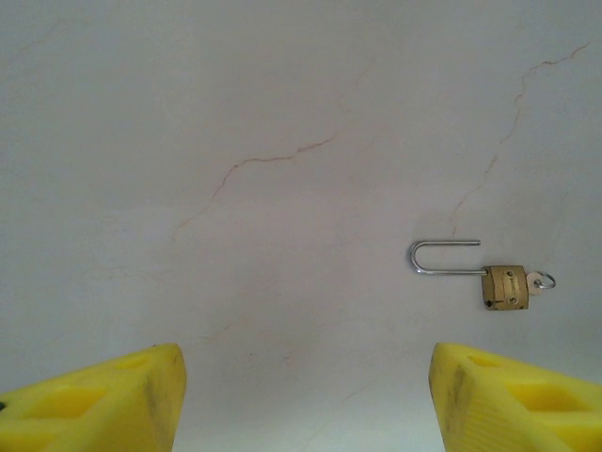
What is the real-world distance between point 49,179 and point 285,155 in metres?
0.151

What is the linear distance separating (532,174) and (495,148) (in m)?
0.035

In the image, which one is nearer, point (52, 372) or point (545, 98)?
point (52, 372)

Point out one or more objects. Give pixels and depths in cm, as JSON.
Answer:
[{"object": "brass padlock", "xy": [505, 285], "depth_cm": 24.5}, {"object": "small key", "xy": [541, 280], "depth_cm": 25.8}]

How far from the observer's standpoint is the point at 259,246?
9.50 inches

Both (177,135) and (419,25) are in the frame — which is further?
(419,25)

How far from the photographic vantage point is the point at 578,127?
0.931 ft

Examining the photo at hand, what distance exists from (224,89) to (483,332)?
0.800ft

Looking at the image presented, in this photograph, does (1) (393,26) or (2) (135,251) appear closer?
(2) (135,251)

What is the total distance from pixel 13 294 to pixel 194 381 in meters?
0.120

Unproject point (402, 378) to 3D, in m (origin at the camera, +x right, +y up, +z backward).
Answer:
(0.066, -0.100, -0.241)

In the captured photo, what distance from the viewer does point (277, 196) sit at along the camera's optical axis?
0.812ft

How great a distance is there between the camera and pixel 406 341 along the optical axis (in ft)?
0.802

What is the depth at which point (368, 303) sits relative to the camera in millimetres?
245

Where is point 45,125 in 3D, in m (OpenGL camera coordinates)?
(-0.165, 0.064, -0.236)

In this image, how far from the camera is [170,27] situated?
255 millimetres

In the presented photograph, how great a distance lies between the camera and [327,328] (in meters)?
0.239

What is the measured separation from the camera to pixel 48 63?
0.242 m
